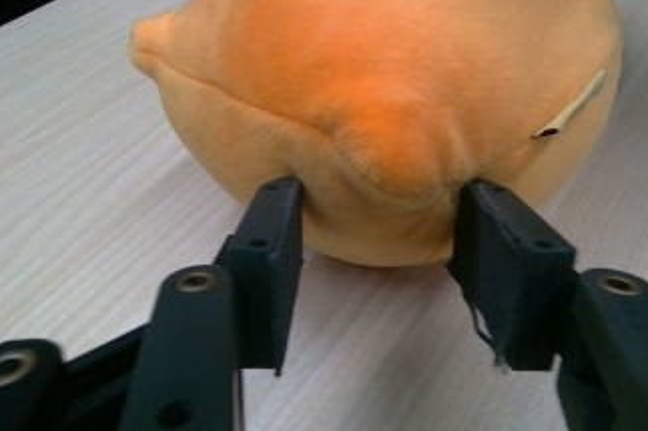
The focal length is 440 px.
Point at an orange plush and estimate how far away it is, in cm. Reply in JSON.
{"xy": [382, 75], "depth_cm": 10.6}
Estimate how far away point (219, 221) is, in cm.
17.8
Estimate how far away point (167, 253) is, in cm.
17.0
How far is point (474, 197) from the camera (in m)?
0.09
